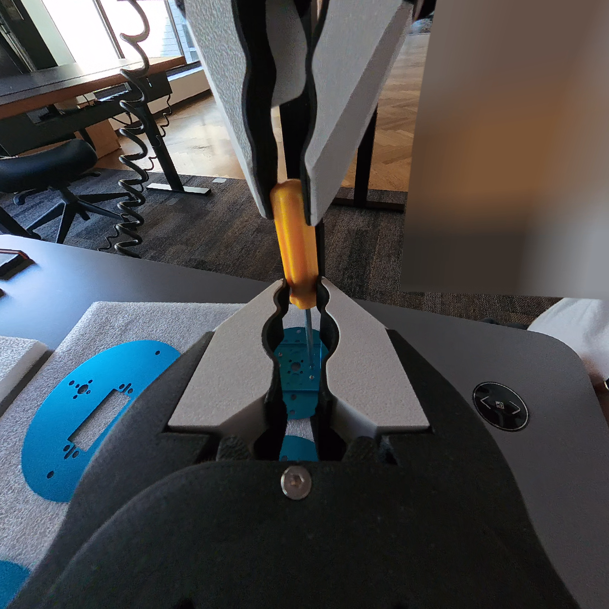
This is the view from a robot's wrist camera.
Measure point (71, 346) to point (420, 448), straight line. Use metres. Roughly is fine. -> 0.31
What margin of depth does point (315, 398) have over point (420, 448) (metres)? Roughly is fine. -> 0.13
I want to know how far point (310, 291) is from the camera. Use metres. Roughly is fine. -> 0.13
Give me the depth of point (531, 318). Use metres. Roughly is fine. -> 1.05
